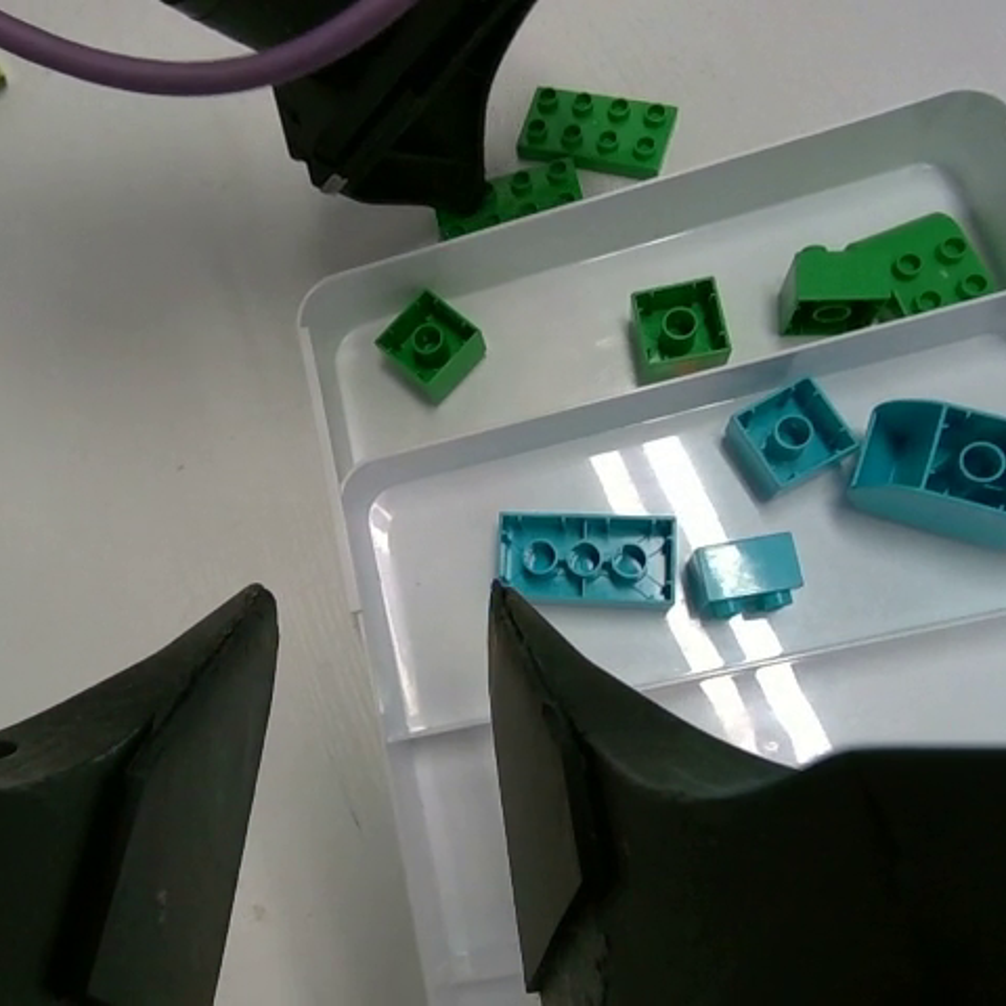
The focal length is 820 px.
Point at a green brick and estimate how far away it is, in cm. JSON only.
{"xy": [608, 135], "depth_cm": 35.1}
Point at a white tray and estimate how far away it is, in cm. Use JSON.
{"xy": [552, 428], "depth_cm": 32.1}
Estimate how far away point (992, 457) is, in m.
0.259
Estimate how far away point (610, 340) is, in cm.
33.9
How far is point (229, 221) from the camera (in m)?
0.399
